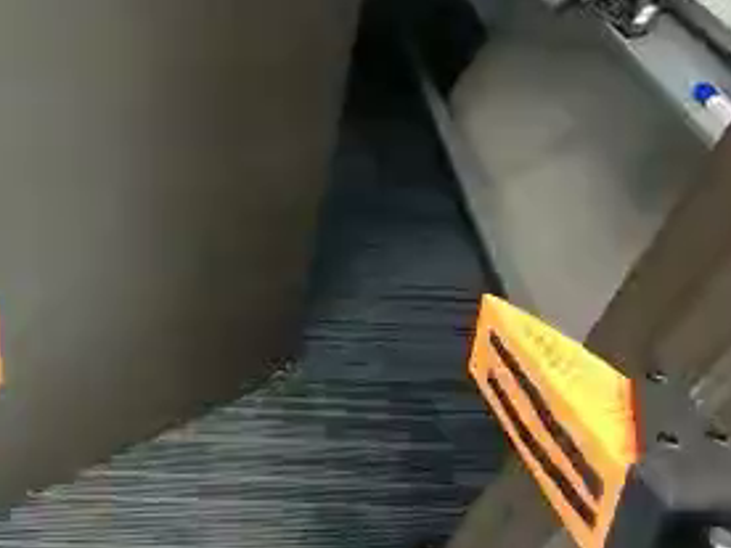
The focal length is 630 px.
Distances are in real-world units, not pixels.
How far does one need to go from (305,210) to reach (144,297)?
0.257 metres

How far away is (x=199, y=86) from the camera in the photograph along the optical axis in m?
0.621

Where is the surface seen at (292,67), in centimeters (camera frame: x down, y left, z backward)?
(-23.3, 8.0, -69.3)

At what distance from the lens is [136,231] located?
0.709m

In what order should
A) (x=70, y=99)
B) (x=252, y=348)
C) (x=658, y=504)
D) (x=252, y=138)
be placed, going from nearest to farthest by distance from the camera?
1. (x=658, y=504)
2. (x=70, y=99)
3. (x=252, y=138)
4. (x=252, y=348)

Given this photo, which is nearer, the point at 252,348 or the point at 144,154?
the point at 144,154

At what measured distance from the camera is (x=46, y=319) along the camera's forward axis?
71.0 cm

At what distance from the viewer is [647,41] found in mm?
862

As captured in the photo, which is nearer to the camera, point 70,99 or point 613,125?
point 70,99

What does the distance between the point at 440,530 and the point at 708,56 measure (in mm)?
776

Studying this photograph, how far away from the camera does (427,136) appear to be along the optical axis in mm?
1797

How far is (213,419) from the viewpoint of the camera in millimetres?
1122

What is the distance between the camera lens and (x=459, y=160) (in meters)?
1.610

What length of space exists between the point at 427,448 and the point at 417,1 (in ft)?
5.452

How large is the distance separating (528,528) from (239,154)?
1.511ft

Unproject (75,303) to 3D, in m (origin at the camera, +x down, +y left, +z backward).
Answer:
(0.039, 0.345, -0.722)

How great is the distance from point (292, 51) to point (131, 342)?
45.4 centimetres

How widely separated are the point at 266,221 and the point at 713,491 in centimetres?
76.0

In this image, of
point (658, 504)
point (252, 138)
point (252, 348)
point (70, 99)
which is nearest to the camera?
point (658, 504)

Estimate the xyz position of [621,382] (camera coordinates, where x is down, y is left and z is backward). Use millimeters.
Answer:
(22, -54, -160)

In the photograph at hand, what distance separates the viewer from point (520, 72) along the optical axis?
5.023ft

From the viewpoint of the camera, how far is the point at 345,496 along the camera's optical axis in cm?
110.6

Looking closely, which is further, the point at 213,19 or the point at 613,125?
the point at 613,125
